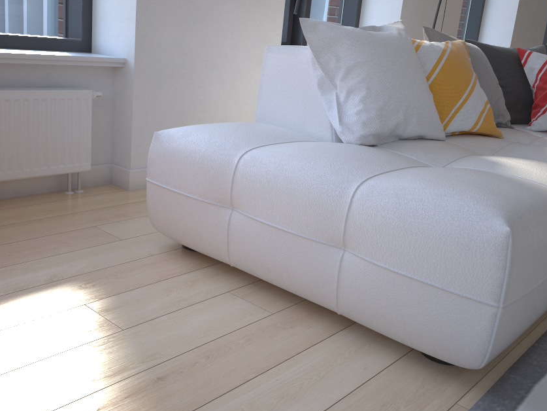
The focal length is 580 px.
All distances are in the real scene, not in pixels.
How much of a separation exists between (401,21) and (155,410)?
5.81 feet

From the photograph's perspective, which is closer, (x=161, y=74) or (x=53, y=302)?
(x=53, y=302)

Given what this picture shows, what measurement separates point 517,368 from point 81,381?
1046mm

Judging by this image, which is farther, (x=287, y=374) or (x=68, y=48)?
(x=68, y=48)

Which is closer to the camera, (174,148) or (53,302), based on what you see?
(53,302)

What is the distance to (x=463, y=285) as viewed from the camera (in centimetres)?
130

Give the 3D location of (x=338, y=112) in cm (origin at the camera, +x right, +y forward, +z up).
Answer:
(23, 200, 32)

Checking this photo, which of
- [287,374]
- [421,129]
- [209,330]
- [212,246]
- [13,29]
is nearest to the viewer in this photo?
[287,374]

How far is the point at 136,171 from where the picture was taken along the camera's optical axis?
2.70 meters

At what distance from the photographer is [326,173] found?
1564mm

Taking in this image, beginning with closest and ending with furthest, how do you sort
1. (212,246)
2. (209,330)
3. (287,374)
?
(287,374), (209,330), (212,246)

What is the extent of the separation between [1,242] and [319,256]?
1111 millimetres

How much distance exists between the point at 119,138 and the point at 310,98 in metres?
1.04

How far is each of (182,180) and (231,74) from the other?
1313mm

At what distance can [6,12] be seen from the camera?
2.53 metres

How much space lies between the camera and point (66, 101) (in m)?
2.40

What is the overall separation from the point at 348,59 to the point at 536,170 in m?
0.71

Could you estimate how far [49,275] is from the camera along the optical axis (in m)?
1.73

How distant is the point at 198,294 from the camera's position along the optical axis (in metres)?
1.71

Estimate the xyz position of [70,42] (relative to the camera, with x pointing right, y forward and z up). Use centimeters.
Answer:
(-94, 266, 76)

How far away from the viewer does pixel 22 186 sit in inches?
96.4

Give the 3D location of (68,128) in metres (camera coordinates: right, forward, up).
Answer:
(-0.87, 2.44, 0.33)

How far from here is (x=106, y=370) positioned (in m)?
1.29
